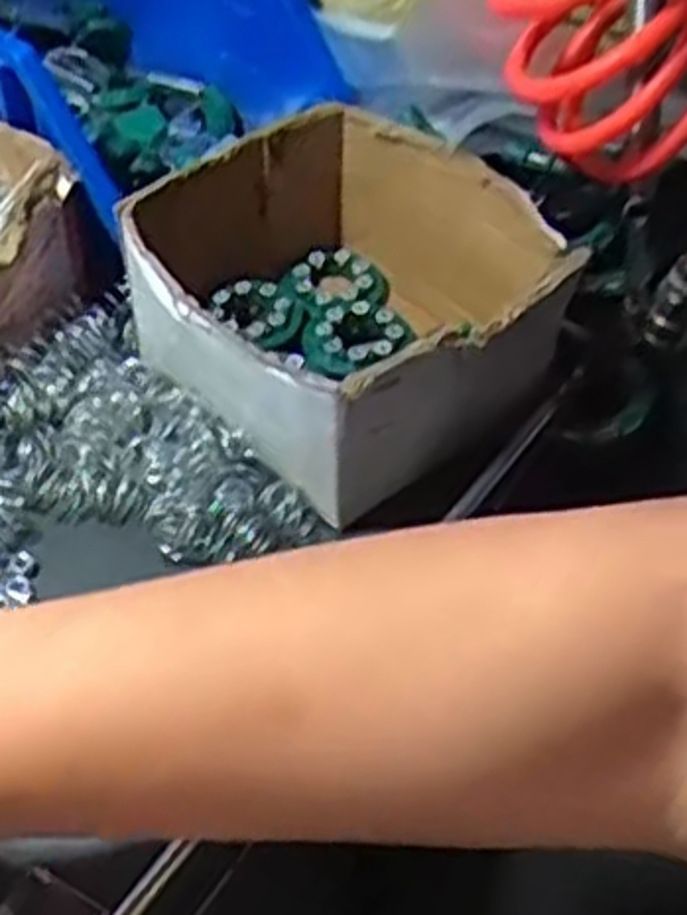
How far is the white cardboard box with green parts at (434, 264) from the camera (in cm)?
48.1
